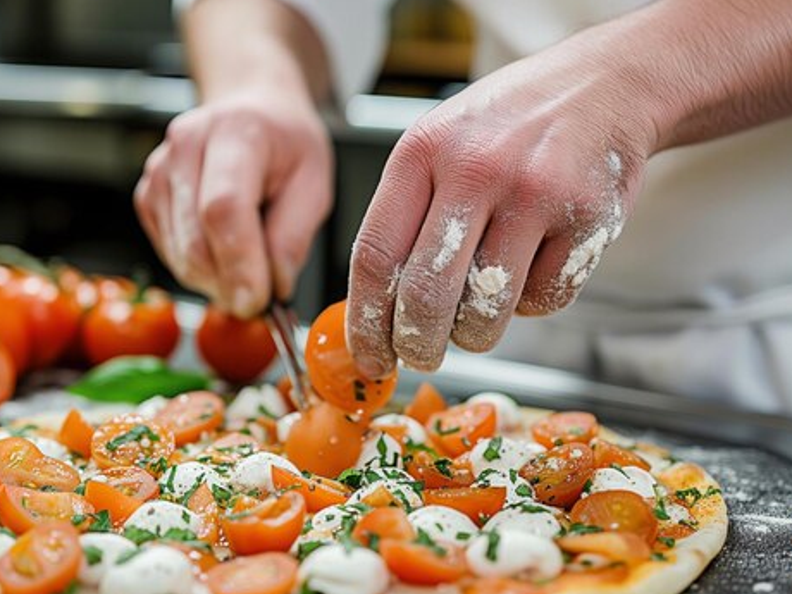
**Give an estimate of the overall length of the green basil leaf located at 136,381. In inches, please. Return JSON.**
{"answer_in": 2.3}

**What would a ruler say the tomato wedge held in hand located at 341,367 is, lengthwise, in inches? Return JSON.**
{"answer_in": 1.5}

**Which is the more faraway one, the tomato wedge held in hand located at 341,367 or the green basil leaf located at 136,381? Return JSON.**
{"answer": "green basil leaf"}

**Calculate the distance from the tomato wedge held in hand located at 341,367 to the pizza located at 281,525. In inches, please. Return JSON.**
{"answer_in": 3.9}

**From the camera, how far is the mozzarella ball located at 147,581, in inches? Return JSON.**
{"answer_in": 24.9}

